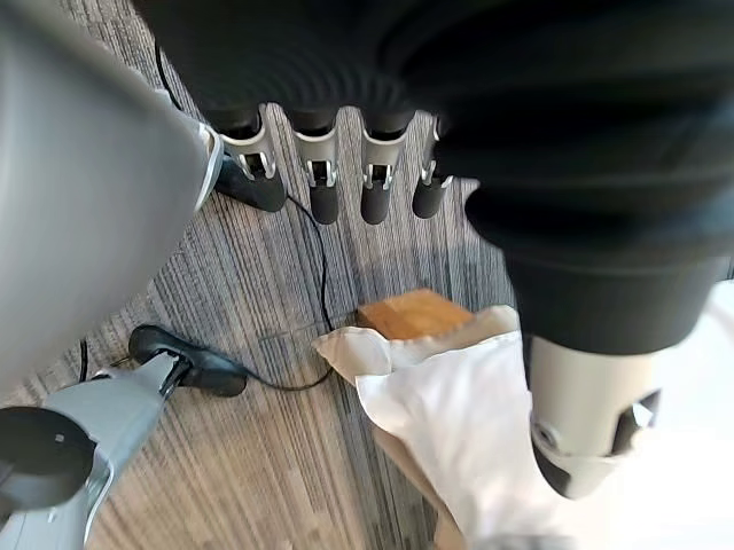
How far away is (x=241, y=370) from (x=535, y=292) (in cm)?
59.0

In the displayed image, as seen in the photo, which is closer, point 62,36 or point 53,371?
point 62,36

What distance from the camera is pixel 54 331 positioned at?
154mm

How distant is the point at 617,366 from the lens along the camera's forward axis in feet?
0.24

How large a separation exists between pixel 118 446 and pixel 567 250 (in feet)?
1.23

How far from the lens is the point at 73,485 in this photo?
0.23 m

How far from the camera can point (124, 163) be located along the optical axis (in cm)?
14.6

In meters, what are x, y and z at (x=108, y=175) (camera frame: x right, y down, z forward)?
(-0.104, -0.047, 0.140)

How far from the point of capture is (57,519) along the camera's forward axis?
22.9 cm

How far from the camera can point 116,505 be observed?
23.66 inches

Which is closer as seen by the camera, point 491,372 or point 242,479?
point 491,372

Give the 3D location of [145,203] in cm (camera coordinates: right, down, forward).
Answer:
(-10.5, -4.3, 16.5)

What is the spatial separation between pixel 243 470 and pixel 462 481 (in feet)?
1.70

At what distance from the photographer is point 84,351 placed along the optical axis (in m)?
0.53

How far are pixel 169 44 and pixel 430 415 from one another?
30.2 cm

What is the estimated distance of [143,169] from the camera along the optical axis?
6.20 inches

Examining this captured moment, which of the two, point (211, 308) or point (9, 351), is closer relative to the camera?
point (9, 351)
